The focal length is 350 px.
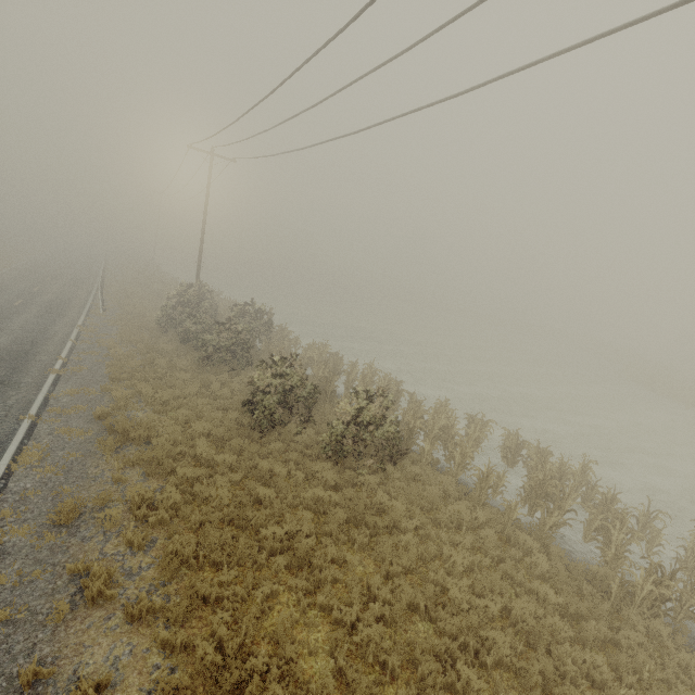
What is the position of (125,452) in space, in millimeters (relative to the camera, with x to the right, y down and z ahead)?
(-6795, 3206, 10633)

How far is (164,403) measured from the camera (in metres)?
14.1

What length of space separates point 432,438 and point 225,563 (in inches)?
361

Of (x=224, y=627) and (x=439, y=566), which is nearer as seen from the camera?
(x=224, y=627)

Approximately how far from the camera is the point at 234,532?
835 centimetres

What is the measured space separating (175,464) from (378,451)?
6.40 m

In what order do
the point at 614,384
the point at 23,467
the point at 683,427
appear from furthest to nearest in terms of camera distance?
the point at 614,384 → the point at 683,427 → the point at 23,467

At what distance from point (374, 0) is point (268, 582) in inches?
407

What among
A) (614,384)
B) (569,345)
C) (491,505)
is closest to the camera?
(491,505)

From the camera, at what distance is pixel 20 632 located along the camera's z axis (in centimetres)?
571

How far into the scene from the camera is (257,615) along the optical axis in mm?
6191

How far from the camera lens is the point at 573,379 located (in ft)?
113

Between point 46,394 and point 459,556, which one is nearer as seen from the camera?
point 459,556

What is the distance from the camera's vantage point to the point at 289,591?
743 cm

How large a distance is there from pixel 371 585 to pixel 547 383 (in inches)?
1146

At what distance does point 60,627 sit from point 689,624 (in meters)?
13.7

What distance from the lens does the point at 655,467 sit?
58.3 ft

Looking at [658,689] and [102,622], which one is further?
[658,689]

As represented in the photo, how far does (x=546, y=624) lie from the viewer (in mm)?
7059
